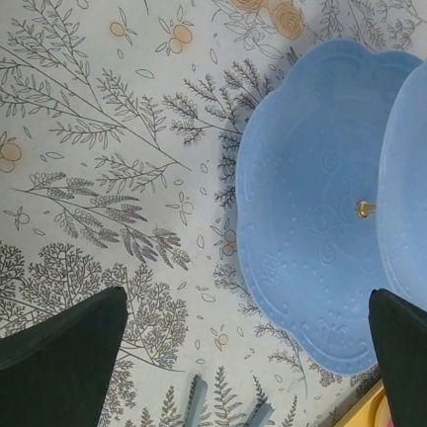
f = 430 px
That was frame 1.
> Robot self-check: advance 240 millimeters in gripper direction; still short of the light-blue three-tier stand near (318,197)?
no
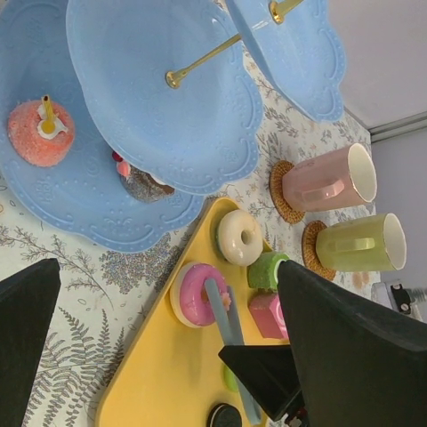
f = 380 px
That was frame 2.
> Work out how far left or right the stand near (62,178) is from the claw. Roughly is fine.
98 millimeters left
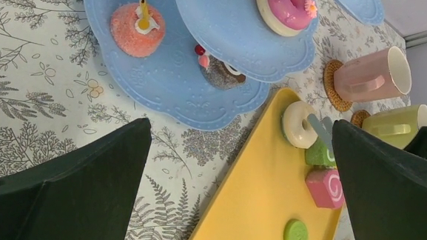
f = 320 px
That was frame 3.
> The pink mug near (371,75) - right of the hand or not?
yes
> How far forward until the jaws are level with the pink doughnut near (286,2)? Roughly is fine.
about 183 millimeters
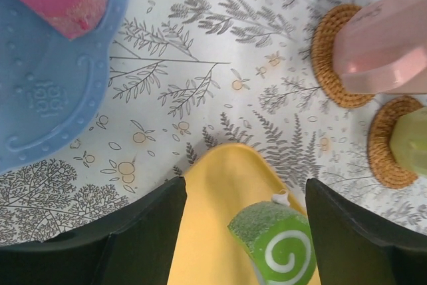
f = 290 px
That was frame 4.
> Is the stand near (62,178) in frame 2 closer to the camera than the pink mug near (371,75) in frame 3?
yes
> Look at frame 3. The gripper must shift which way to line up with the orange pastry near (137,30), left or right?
left
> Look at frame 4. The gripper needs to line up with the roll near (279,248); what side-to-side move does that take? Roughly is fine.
20 millimeters right
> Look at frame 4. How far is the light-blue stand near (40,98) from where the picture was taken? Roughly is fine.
about 175 millimeters
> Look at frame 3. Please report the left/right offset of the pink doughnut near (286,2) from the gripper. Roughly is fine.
42 millimeters right
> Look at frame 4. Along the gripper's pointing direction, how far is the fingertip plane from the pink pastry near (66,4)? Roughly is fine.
about 67 millimeters
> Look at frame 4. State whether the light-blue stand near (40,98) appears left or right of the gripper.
left
